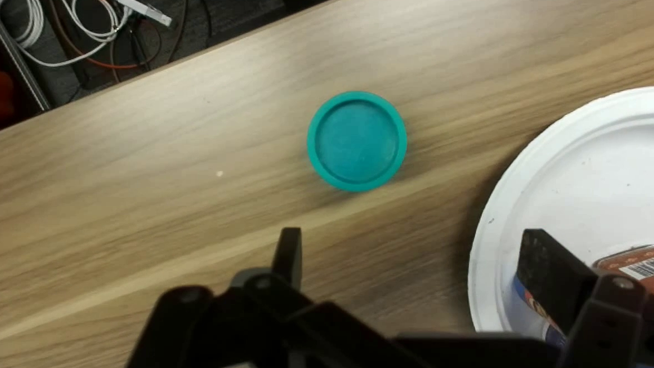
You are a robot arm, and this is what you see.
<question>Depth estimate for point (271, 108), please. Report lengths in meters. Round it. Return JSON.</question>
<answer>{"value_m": 0.26}</answer>
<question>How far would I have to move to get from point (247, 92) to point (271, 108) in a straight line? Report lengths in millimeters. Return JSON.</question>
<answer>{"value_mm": 18}</answer>
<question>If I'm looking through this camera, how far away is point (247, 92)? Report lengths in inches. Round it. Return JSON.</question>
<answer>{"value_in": 10}</answer>
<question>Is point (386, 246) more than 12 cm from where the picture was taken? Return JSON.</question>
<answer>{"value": true}</answer>
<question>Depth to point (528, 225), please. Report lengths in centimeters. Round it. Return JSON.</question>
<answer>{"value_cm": 26}</answer>
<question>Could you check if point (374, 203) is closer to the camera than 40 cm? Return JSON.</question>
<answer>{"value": true}</answer>
